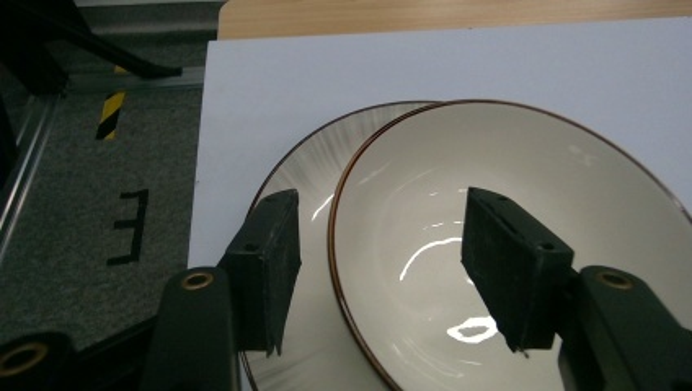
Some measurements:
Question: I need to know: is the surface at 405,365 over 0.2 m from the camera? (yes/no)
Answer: no

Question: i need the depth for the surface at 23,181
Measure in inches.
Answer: 36.6 in.

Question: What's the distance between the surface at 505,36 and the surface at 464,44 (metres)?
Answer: It comes to 0.037 m.

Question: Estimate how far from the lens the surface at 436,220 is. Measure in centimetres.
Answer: That's 18.4 cm.

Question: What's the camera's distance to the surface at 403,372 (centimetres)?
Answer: I'd say 14.4 cm.

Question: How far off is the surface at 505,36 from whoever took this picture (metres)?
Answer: About 0.276 m.

